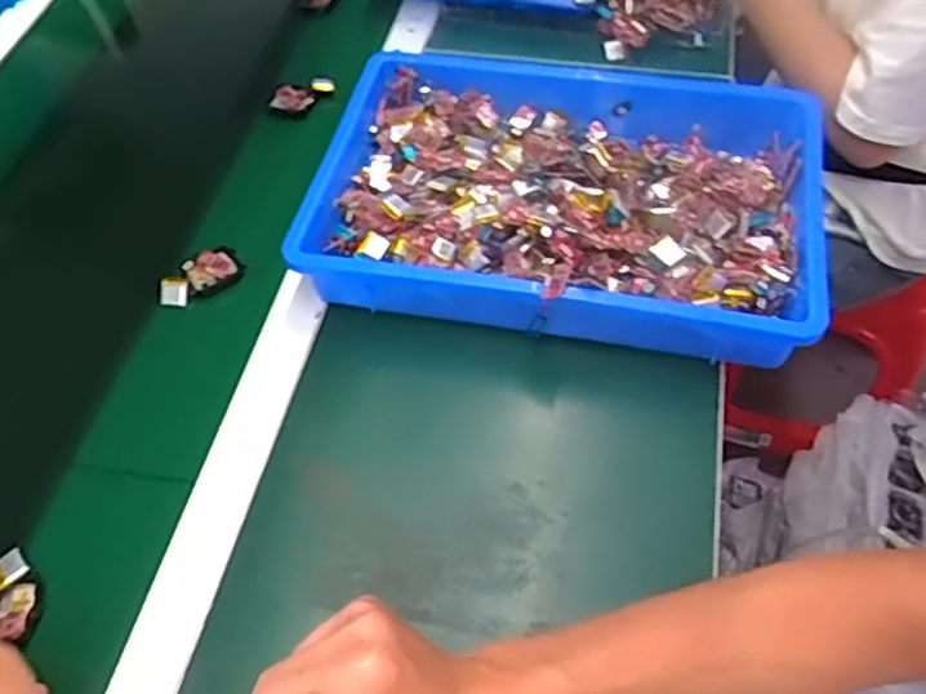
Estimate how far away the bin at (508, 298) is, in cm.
64.2
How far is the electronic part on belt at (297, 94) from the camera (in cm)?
78.2
